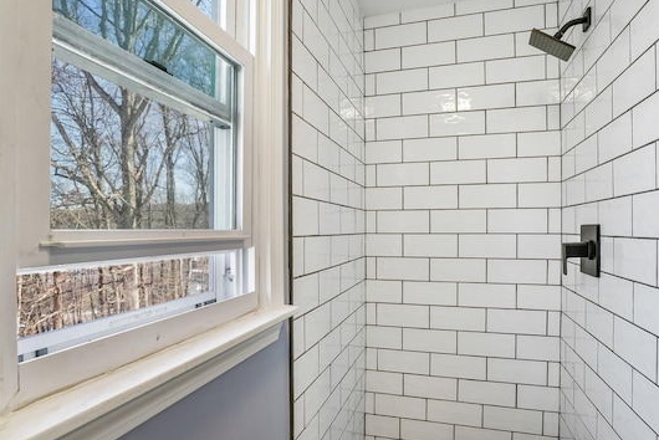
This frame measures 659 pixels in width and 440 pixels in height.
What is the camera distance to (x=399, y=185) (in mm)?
1833

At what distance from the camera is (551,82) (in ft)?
5.47

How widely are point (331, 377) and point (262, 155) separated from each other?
86cm

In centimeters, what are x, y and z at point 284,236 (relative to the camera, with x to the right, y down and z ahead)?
(-12, 5, 101)

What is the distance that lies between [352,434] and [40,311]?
1497mm

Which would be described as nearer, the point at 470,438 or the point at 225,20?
the point at 225,20

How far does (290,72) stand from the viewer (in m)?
1.06

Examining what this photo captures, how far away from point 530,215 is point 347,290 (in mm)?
875

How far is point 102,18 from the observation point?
57cm

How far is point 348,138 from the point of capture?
5.28 feet

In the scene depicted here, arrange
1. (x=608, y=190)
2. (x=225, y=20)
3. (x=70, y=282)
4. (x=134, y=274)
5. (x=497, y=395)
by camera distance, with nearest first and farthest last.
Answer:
(x=70, y=282) → (x=134, y=274) → (x=225, y=20) → (x=608, y=190) → (x=497, y=395)

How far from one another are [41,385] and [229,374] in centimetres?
36

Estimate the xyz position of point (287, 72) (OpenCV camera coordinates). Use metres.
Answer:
(-0.11, -0.40, 1.05)

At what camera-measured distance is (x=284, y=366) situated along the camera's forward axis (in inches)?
38.9

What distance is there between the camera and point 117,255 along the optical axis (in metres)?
0.56

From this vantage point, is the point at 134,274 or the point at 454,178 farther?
the point at 454,178

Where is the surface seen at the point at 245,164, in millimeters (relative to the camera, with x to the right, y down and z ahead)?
(-196, -129, 890)

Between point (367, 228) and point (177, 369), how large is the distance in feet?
4.56

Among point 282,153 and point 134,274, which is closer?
point 134,274

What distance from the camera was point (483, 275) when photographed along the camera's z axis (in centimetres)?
173

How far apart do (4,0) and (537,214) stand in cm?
180

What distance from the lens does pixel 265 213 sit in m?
0.94

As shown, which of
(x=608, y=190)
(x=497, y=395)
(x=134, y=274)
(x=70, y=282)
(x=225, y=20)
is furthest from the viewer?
(x=497, y=395)
